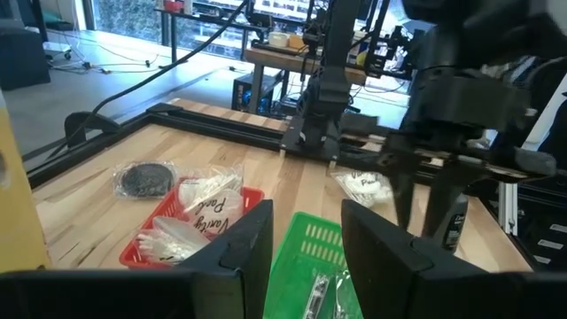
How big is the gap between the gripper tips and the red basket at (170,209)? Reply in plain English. Estimated at 26.6 centimetres.
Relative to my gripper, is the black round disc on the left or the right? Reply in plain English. Left, judging by the image.
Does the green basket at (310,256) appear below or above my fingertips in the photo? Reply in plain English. In the photo, the green basket at (310,256) is below the fingertips.
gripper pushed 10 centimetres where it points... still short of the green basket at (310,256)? yes
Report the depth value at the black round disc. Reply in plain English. Its depth is about 44.1 centimetres.
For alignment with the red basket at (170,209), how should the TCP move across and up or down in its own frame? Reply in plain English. Move 14.4 centimetres to the left and 10.9 centimetres down.
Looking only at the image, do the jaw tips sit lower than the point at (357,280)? No.
